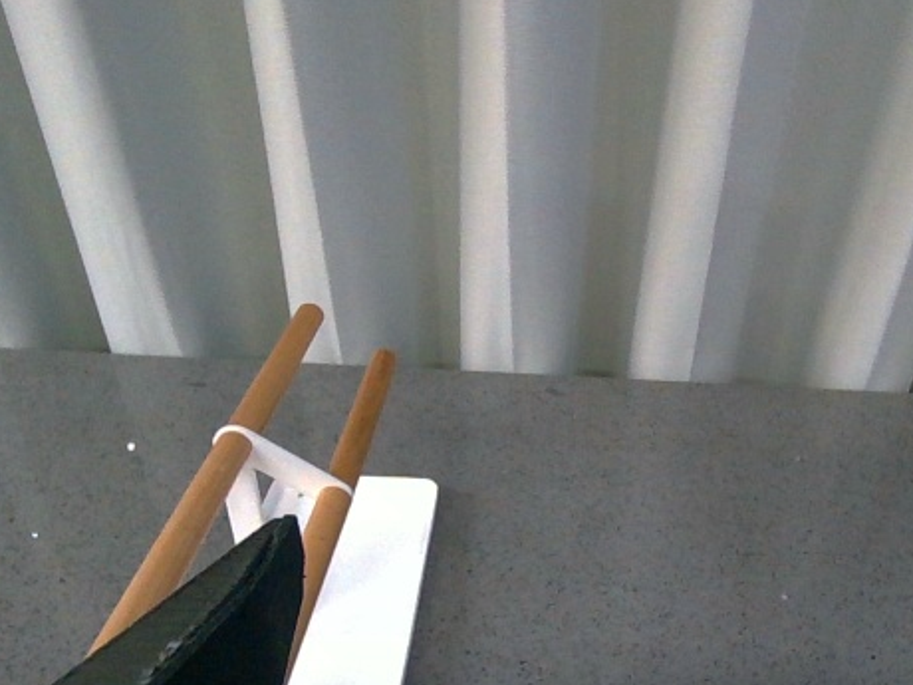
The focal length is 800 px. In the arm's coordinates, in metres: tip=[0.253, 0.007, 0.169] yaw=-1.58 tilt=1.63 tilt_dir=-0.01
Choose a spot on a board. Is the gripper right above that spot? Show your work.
Board: at (338, 672)
Where the gripper would land: below the image
Error right in the image: about -0.106 m
Error up in the image: about 0.213 m
Image right, in the arm's axes = (cos(yaw), sin(yaw)) = (cos(-1.58), sin(-1.58)) = (-0.009, -1.000)
Image up, in the arm's axes = (-sin(yaw), cos(yaw)) = (1.000, -0.009)
Move = error right * image right + error up * image up = -0.106 * (-0.009, -1.000) + 0.213 * (1.000, -0.009) = (0.214, 0.104) m
Target = tip + move = (0.253, 0.007) + (0.214, 0.104) = (0.467, 0.111) m
Length of the move = sqrt(0.214^2 + 0.104^2) = 0.238 m
Lined up (within 0.02 m)? 0.238 >= 0.02, so no
